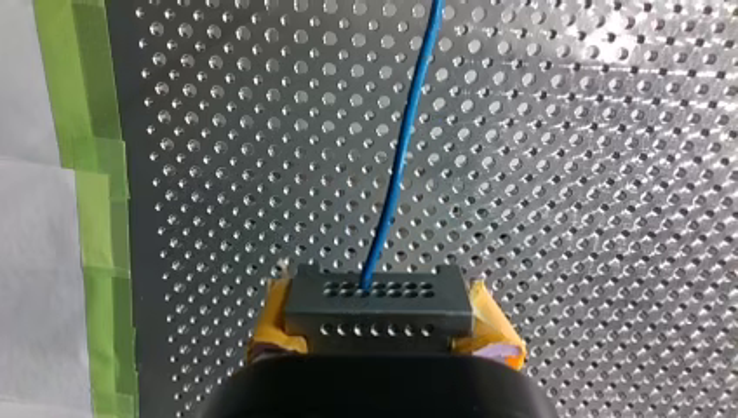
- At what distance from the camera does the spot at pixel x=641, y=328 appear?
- Maybe 0.434 metres.
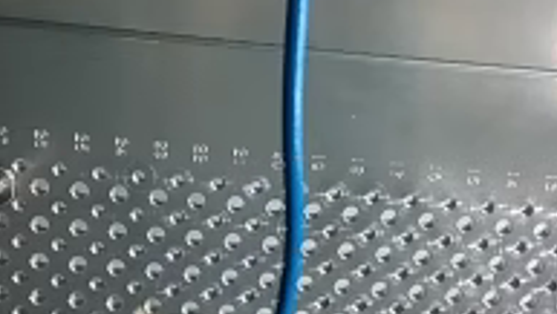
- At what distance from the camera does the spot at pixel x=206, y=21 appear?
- Maybe 0.427 metres.
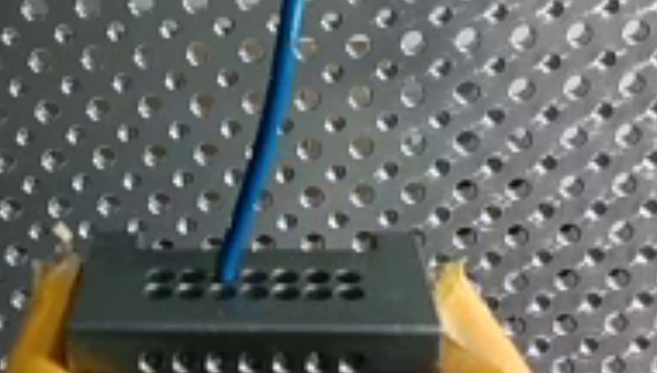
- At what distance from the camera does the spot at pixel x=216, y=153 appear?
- Maybe 0.400 metres.
